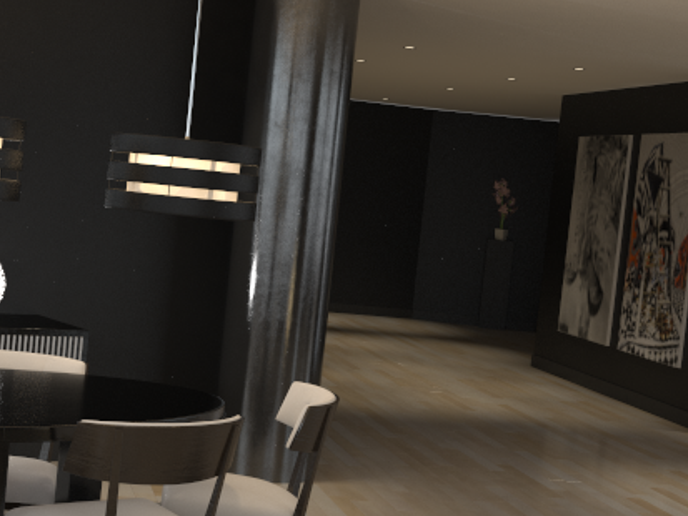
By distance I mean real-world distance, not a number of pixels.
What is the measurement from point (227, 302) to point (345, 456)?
55.7 inches

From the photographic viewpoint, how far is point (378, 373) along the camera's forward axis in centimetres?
1290

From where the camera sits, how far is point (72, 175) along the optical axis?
7.59 meters

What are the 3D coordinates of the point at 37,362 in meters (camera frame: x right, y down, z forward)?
(-1.19, 0.41, 5.70)

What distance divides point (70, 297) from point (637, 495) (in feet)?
11.1

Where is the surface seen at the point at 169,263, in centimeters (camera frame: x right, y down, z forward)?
(-95, 3, 797)

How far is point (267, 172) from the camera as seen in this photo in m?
7.62

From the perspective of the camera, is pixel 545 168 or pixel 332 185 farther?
pixel 545 168

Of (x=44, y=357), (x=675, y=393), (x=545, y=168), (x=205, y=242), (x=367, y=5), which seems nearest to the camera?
(x=44, y=357)

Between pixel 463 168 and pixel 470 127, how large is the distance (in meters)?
0.54

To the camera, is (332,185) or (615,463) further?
(615,463)

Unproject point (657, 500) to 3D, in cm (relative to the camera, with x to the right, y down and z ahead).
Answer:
(177, 137, 832)

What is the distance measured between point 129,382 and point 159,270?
8.26 feet

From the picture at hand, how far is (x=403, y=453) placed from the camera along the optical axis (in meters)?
8.98

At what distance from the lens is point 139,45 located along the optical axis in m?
7.74

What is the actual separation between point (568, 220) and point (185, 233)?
22.7 feet

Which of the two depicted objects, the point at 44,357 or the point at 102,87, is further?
the point at 102,87

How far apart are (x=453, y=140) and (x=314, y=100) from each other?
11576 millimetres

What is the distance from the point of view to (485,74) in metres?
13.2

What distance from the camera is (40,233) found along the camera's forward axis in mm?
7520

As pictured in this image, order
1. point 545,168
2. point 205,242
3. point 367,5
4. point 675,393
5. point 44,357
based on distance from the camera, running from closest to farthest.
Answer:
1. point 44,357
2. point 205,242
3. point 367,5
4. point 675,393
5. point 545,168

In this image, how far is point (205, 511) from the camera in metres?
5.15

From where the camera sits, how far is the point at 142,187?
16.7 feet
